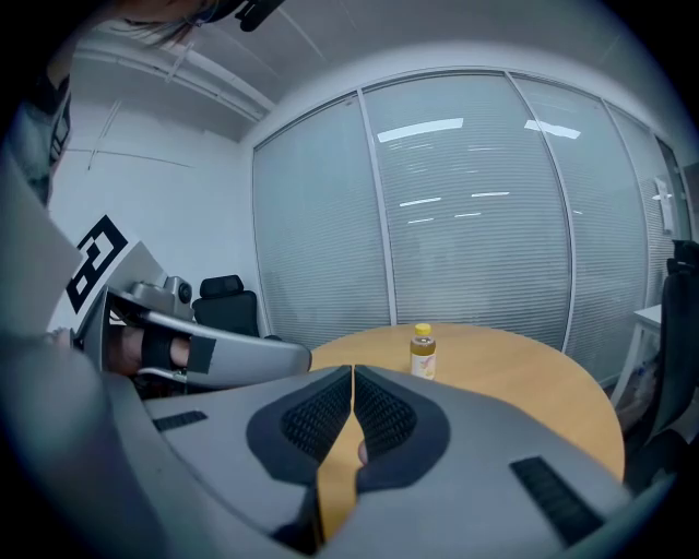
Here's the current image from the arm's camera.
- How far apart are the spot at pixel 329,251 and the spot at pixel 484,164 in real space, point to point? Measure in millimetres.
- 1038 millimetres.
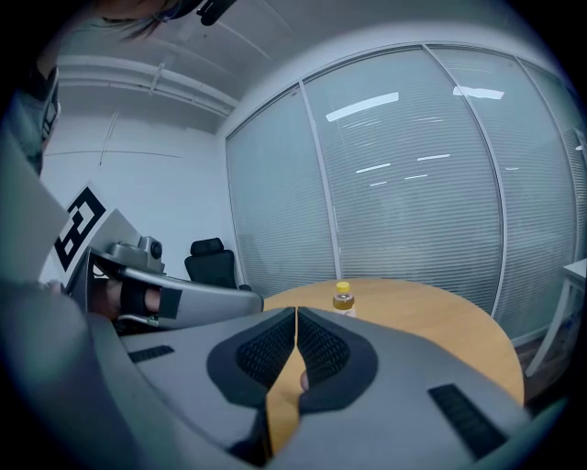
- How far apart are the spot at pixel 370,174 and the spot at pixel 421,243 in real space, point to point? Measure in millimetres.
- 493 millimetres.
